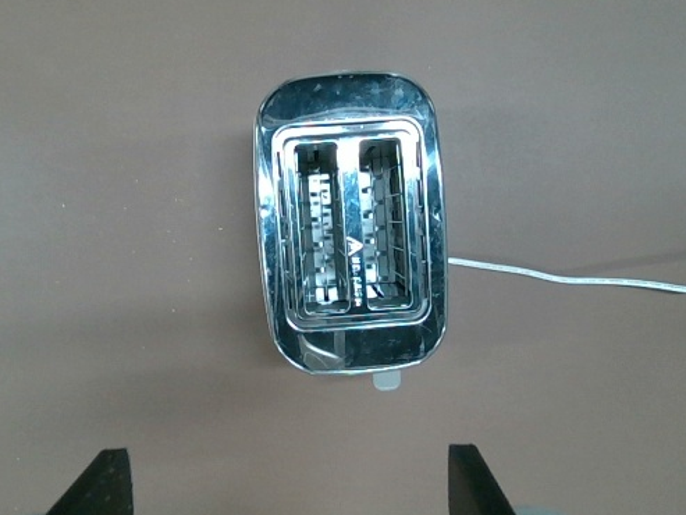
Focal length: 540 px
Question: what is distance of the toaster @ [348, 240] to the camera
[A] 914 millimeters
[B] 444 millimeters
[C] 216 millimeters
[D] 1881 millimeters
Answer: B

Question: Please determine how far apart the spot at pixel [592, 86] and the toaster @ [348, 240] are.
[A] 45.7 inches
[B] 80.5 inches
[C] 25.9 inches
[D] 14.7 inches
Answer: D

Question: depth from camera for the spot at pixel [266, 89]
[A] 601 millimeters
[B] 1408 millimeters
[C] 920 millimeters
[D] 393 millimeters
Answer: A

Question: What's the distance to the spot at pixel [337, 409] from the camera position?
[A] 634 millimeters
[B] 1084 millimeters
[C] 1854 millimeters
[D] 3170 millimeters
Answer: A

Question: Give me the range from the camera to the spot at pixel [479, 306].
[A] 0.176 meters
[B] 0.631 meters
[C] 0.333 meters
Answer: B

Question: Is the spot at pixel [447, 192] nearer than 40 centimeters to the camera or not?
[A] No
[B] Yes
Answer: A

